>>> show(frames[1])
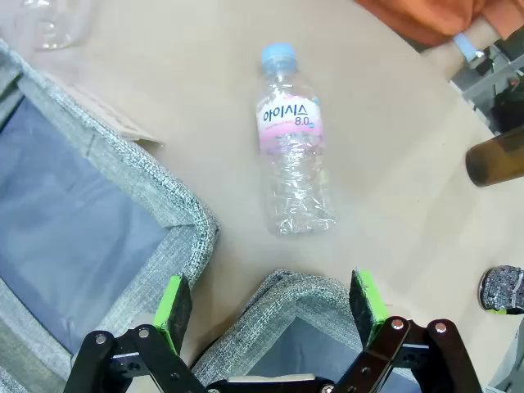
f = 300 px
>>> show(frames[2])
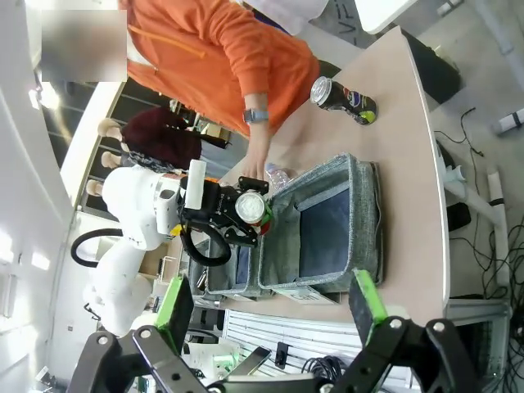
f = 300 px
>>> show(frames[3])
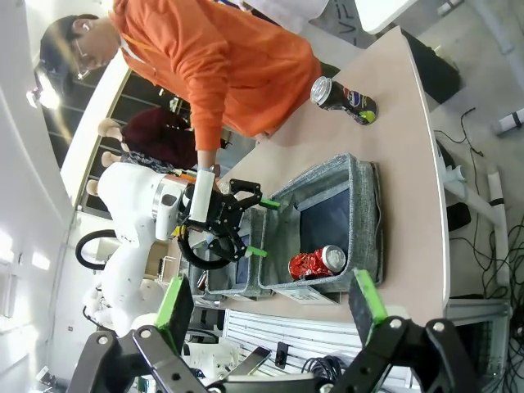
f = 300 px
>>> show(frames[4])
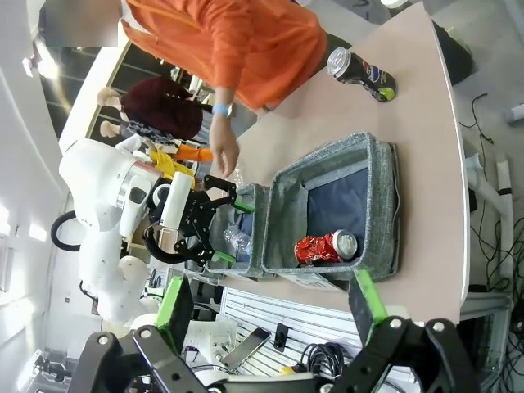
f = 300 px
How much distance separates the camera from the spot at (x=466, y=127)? roughly 1.130 m
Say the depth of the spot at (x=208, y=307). roughly 2.549 m
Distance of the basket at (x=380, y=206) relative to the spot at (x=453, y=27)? roughly 1.569 m
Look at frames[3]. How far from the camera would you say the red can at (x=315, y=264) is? roughly 0.539 m
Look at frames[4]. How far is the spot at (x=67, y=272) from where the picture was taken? roughly 4.674 m
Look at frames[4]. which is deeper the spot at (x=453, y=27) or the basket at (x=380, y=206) the spot at (x=453, y=27)
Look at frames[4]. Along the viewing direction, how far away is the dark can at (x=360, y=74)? roughly 0.449 m
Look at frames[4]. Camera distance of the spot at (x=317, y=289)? roughly 0.550 m
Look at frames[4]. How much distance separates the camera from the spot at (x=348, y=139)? roughly 0.469 m
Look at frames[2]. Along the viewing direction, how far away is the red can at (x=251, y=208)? roughly 0.493 m
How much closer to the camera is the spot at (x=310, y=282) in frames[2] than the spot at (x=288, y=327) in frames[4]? 0.352 m
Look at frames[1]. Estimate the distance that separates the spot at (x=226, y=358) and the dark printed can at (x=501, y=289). roughly 0.317 m
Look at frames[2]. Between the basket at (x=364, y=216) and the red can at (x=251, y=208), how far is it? roughly 0.183 m
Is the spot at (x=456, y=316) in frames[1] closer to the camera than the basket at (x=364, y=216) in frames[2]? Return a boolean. true
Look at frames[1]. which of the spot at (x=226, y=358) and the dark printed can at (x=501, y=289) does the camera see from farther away the dark printed can at (x=501, y=289)
